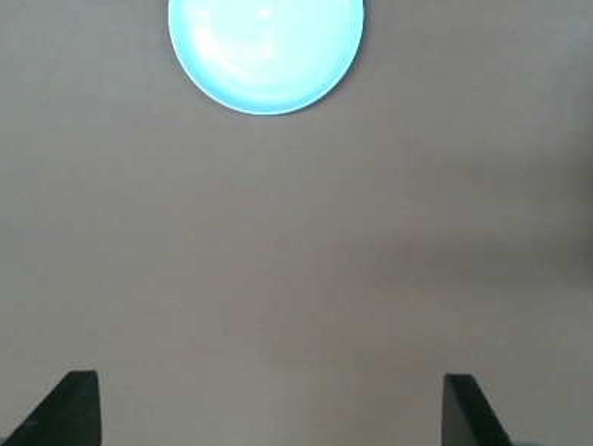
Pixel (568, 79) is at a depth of 54.8 centimetres.
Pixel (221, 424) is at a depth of 65.2 centimetres.
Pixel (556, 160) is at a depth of 56.6 centimetres.
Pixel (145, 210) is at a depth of 60.6 centimetres.
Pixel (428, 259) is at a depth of 59.7 centimetres.
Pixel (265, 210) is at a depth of 59.7 centimetres.
